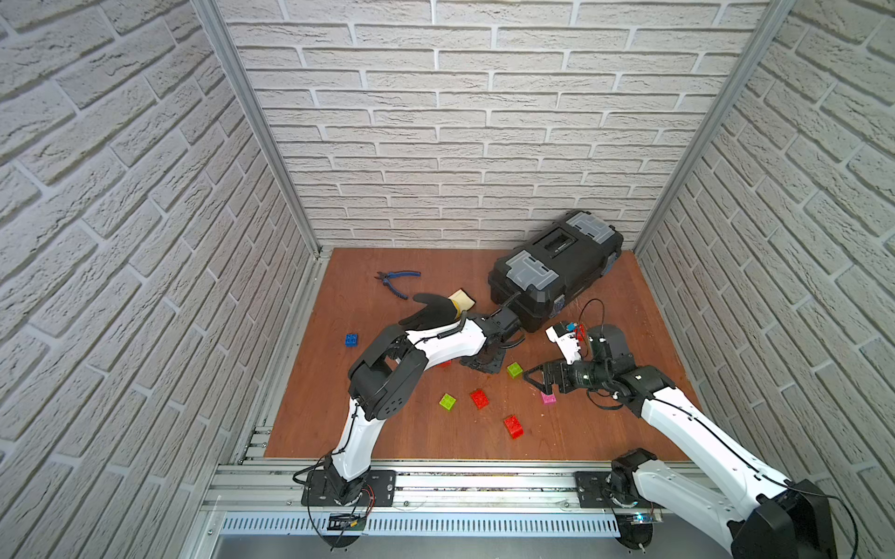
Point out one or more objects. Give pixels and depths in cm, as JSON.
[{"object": "black plastic toolbox", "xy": [528, 285], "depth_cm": 90.5}, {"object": "green lego brick", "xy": [447, 401], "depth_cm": 86.9}, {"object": "red lego brick", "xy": [515, 428], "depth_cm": 83.2}, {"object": "blue handled pliers", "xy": [386, 278], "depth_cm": 112.5}]
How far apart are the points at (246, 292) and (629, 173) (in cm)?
114.7
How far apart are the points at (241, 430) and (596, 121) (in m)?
1.241
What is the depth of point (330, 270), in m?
1.187
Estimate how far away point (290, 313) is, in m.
1.104
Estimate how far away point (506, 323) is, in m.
0.758
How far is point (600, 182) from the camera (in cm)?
106.6
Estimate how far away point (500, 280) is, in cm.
96.2
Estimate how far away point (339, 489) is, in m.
0.637
